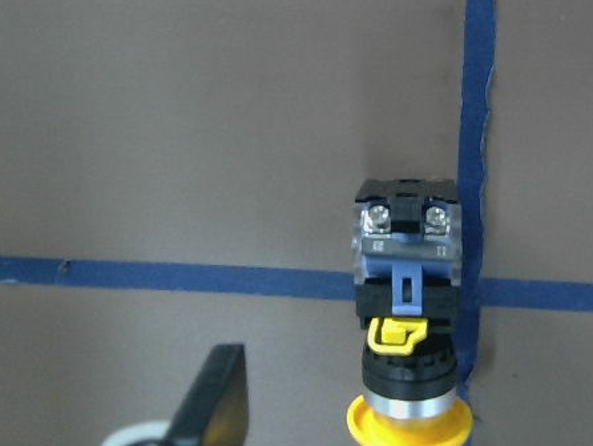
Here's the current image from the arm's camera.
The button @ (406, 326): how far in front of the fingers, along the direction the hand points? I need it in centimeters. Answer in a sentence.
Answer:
That'd be 1.2 cm.
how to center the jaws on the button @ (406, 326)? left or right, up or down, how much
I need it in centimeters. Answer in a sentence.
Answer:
Go 0.3 cm to the left and 0.4 cm up.
